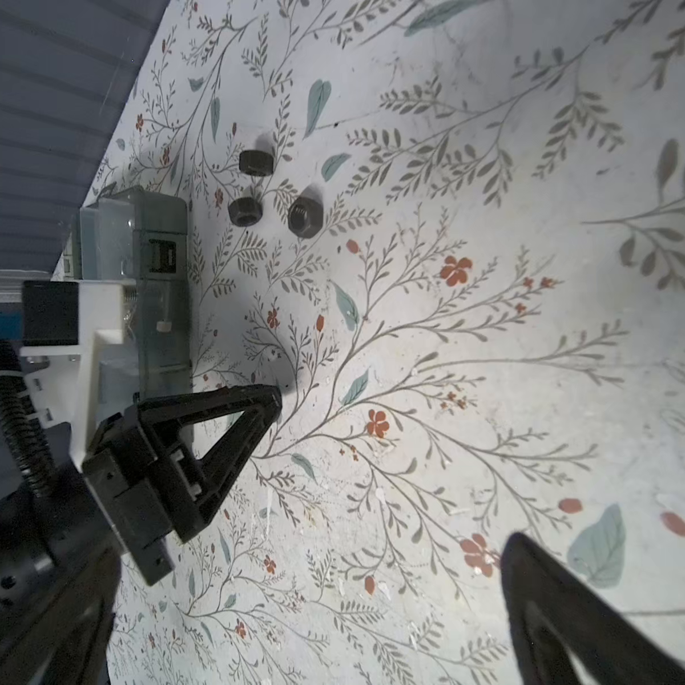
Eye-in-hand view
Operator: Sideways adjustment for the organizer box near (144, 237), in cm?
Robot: Left 13.8 centimeters
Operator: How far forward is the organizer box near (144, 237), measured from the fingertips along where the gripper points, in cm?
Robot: About 26.5 centimeters
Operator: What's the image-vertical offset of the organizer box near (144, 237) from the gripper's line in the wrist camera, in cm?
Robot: Up 0.9 centimeters
